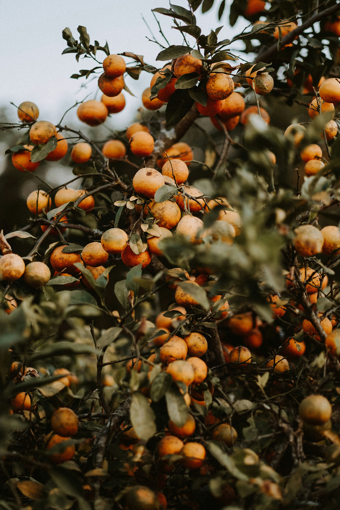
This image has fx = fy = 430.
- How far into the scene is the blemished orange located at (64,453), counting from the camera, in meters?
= 0.893
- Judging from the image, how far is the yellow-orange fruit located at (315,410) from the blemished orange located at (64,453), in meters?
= 0.515
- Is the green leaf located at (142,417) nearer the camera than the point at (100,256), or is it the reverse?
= green leaf located at (142,417)
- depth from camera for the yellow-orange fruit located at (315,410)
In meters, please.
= 0.830
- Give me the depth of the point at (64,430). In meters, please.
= 0.918
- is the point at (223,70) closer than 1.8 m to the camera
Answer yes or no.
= yes
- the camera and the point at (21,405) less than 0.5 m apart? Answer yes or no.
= no
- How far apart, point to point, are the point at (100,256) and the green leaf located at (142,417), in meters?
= 0.495
